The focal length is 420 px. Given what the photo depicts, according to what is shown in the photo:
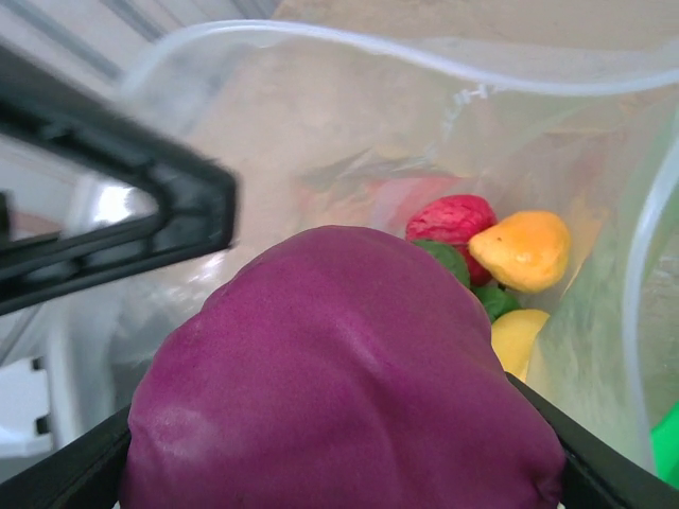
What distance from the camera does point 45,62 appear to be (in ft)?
1.528

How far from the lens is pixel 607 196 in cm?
31.6

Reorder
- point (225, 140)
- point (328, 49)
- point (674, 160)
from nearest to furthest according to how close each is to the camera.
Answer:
point (674, 160) < point (328, 49) < point (225, 140)

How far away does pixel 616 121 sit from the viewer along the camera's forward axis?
331 mm

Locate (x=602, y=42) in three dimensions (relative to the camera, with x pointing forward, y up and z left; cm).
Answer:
(35.2, 17.7, -22.5)

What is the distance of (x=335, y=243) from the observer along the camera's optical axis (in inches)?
3.57

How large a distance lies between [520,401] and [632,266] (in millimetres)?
286

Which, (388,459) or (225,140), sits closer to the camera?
(388,459)

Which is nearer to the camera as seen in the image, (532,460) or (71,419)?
(532,460)

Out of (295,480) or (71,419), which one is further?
(71,419)

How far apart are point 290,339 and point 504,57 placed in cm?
40.4

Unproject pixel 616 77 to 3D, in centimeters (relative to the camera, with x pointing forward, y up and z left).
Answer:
(33.9, 14.3, -22.9)

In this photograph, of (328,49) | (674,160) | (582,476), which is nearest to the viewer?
(582,476)

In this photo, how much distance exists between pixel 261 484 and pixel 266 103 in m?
0.499

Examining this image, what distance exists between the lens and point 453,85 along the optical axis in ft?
1.307

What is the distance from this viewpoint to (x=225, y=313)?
80 mm

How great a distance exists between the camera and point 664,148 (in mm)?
309

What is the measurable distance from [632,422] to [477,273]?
13.6cm

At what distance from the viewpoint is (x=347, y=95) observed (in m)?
0.456

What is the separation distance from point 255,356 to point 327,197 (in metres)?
0.365

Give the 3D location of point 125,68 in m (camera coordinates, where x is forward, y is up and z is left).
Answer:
(0.526, 0.233, 0.268)

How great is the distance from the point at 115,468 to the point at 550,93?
404 mm

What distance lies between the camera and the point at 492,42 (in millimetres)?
396
